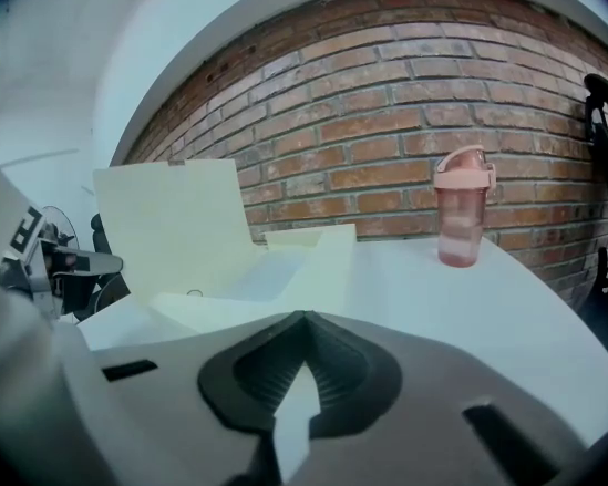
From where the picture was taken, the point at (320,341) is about 0.09 m away.
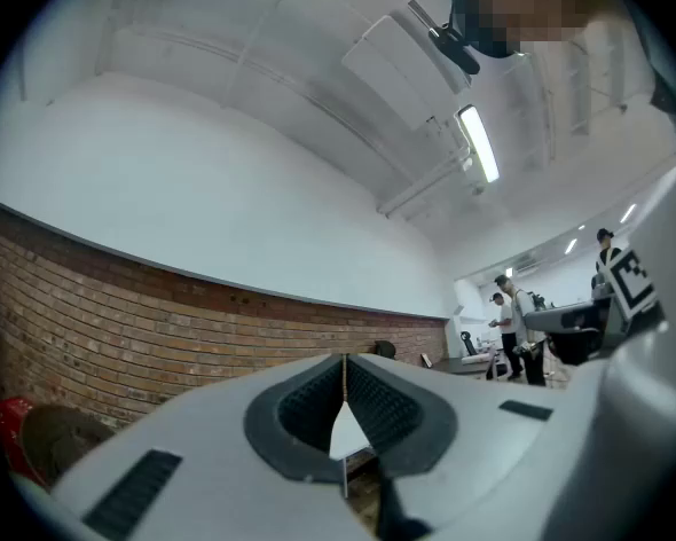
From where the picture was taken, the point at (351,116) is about 1.52 m away.
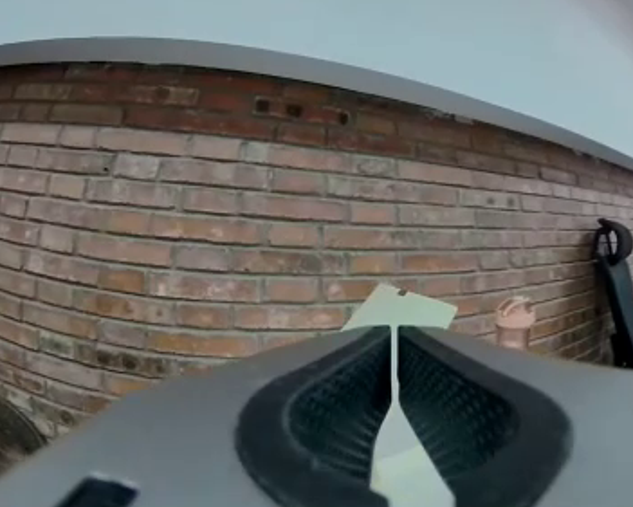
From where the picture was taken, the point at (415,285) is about 0.63 m away.
